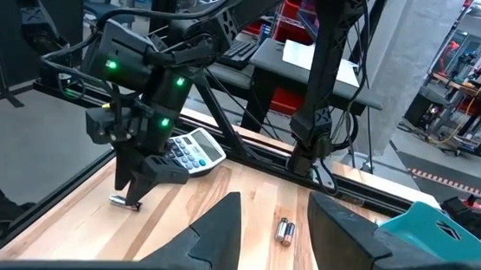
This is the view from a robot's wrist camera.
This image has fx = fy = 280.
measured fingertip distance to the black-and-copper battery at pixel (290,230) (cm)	39.9
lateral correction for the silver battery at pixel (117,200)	left
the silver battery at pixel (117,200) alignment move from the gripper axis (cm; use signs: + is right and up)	-21.5, -16.2
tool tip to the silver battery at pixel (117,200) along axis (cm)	29.0
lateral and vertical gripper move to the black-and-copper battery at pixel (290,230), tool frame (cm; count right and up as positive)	6.4, -23.6
